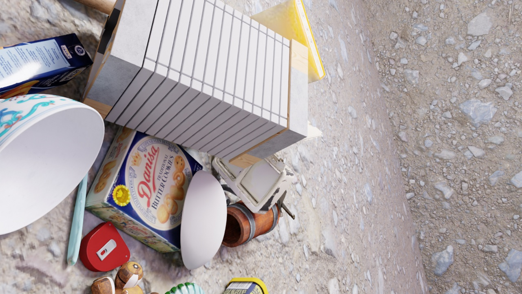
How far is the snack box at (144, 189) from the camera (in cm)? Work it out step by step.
Edges: (86, 195), (180, 240)
True span ≈ 14.6 cm
Span in the image = √((180 - 86)² + (240 - 195)²) = 104 px
Focal length ≈ 370 px
Depth = focal length × true span / span in the image = 370 × 14.6 / 104 = 51.9 cm
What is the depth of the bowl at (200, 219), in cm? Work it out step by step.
Edges: (203, 170), (192, 269)
True span ≈ 15.3 cm
Span in the image = √((203 - 192)² + (269 - 170)²) = 100 px
Depth = focal length × true span / span in the image = 370 × 15.3 / 100 = 56.6 cm
